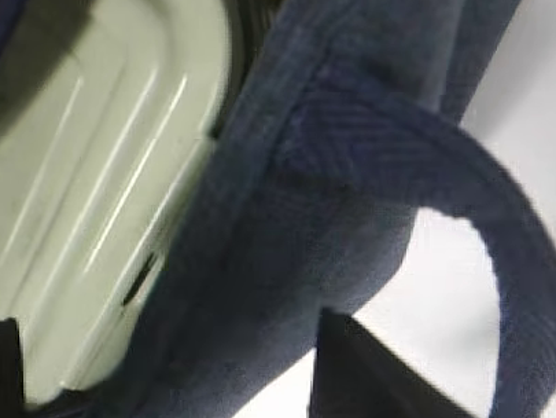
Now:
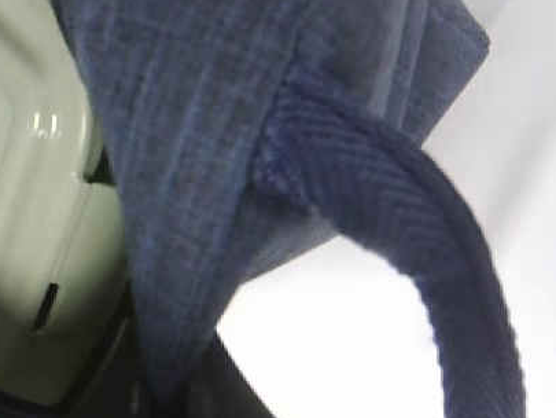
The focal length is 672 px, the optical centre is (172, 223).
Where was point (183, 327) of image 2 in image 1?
moved
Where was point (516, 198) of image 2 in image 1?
out of view
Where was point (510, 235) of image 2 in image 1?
out of view
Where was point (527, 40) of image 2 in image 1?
out of view
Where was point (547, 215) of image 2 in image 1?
out of view
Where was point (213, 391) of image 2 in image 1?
on the gripper
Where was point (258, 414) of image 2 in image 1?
on the gripper
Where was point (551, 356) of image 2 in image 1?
out of view
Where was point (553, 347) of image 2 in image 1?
out of view
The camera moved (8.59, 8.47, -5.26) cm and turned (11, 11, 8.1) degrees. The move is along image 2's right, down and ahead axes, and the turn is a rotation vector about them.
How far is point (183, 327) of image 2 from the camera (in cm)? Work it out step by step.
Same point in image 1: it moved, so can't triangulate
Estimated depth ≈ 10.2 cm
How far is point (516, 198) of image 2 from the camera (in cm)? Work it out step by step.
Same point in image 1: out of view, so can't triangulate
Estimated depth ≈ 27.7 cm
